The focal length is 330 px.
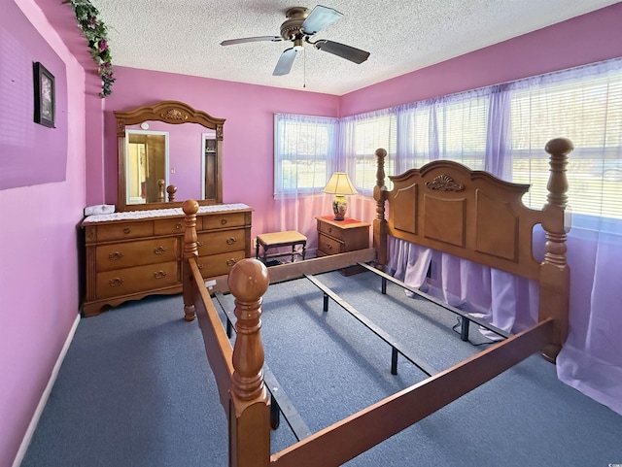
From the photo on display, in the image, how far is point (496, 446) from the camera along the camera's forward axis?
163 cm

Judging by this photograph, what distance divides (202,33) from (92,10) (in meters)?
0.82

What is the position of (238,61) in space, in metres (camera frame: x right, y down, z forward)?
(-0.72, -1.71, 3.31)

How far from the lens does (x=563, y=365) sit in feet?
7.00

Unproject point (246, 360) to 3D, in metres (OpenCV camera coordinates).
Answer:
(-0.19, 0.37, 0.97)

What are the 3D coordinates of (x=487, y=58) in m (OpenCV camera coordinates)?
(1.51, -1.50, 2.86)

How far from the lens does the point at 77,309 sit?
2836mm

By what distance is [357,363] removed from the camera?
2.28 meters

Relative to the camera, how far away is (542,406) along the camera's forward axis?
6.22 feet

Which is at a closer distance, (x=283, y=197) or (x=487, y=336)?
(x=487, y=336)

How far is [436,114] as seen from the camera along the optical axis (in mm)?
3273

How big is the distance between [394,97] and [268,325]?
2913mm

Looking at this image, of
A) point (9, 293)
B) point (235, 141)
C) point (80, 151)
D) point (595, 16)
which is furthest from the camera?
point (235, 141)

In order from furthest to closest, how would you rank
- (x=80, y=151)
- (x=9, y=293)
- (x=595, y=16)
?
(x=80, y=151) > (x=595, y=16) > (x=9, y=293)

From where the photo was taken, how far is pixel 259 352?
98 cm

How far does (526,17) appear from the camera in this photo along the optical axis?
7.56 ft

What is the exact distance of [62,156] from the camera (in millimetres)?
2301

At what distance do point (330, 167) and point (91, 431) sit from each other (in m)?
3.97

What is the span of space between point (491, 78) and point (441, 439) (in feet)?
9.09

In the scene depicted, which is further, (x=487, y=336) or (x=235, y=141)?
(x=235, y=141)

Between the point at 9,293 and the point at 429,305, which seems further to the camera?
the point at 429,305

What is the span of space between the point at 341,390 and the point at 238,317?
1.33 m

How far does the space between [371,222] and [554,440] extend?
9.86 ft
